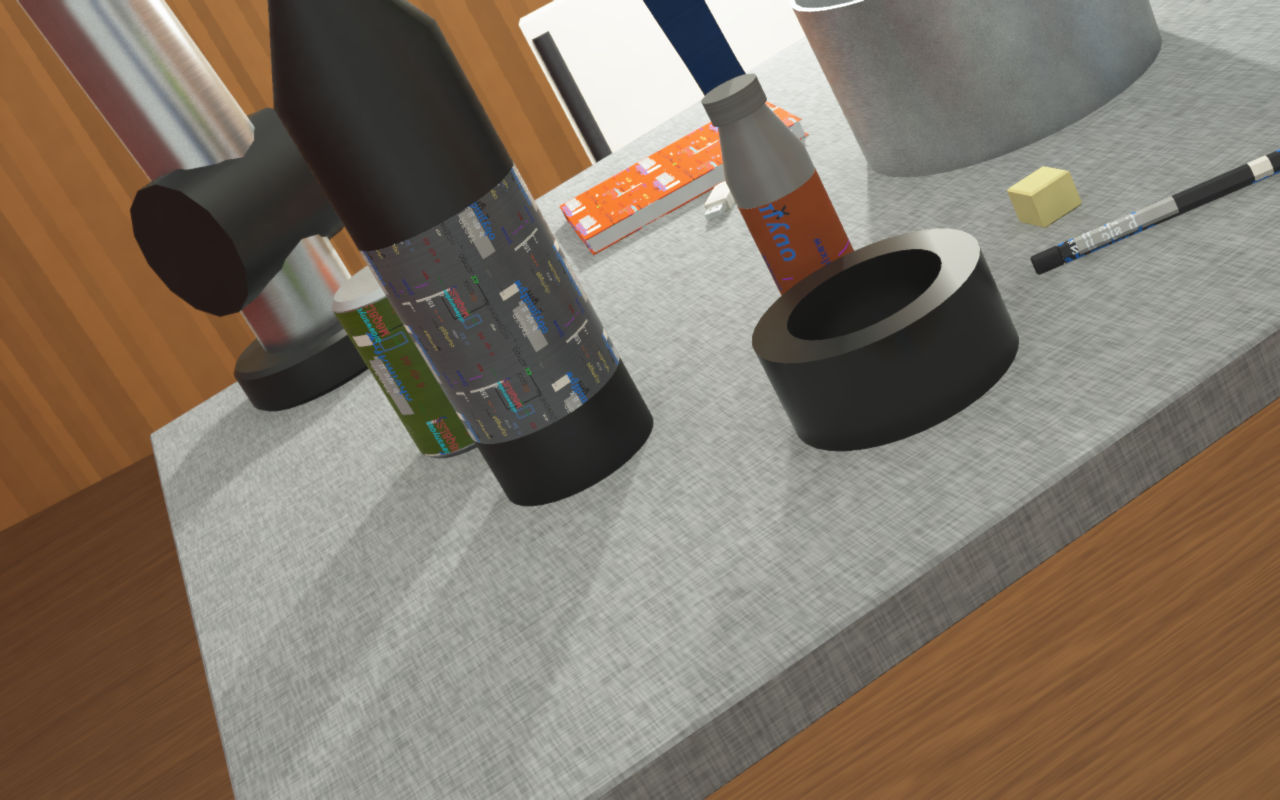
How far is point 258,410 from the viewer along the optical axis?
47.78 inches

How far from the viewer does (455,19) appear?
13.630 feet

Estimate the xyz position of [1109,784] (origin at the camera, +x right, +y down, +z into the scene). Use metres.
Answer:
(0.494, 0.405, 1.703)

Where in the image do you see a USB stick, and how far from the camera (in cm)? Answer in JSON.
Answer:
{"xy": [718, 201], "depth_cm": 109.2}

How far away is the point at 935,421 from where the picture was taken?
70.2cm

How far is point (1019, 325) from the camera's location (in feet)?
2.45

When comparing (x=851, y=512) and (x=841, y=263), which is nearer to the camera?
(x=851, y=512)

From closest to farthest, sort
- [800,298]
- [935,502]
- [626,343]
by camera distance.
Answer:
[935,502] → [800,298] → [626,343]

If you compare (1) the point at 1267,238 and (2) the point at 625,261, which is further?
(2) the point at 625,261

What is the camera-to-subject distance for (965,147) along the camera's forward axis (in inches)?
37.22

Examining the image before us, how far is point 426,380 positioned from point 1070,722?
1145mm

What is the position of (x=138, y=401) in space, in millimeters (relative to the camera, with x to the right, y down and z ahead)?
(-1385, 4, 4465)

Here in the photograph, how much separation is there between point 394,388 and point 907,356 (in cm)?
34.7

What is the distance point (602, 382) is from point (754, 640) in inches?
8.76

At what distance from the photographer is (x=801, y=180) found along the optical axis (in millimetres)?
797

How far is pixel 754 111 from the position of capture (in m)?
0.79

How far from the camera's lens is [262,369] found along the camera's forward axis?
3.833 feet

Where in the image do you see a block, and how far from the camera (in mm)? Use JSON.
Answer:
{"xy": [1044, 196], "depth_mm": 820}

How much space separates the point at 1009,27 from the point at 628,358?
0.935ft
